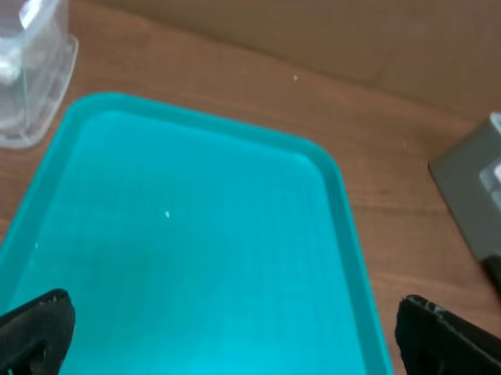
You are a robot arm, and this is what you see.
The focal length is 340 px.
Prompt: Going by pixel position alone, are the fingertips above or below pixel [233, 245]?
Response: below

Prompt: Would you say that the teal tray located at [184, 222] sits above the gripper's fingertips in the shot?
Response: yes

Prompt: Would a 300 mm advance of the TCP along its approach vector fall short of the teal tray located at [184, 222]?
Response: no

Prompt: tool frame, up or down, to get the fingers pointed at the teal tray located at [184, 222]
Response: down

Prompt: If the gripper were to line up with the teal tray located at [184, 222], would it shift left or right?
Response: left

